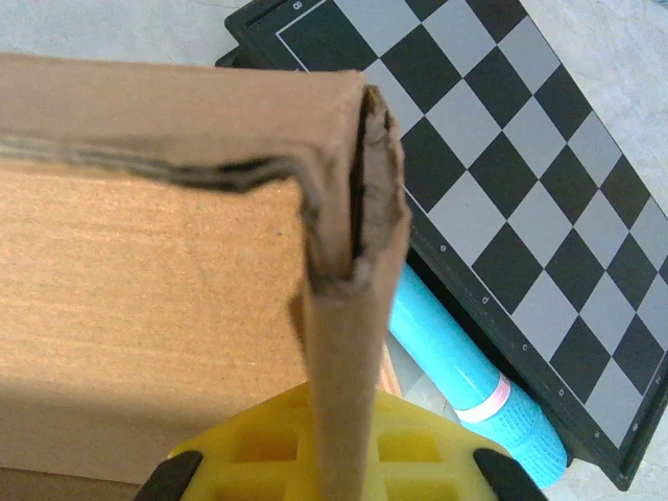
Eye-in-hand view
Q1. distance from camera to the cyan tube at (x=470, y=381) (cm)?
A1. 22.9 cm

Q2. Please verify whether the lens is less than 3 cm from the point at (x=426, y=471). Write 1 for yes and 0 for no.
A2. 0

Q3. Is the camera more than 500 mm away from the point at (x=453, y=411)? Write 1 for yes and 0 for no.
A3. 0

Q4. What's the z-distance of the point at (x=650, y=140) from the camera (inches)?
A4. 14.7 in

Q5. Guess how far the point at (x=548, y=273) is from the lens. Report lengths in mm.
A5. 251 mm

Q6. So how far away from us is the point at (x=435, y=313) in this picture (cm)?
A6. 22.7 cm

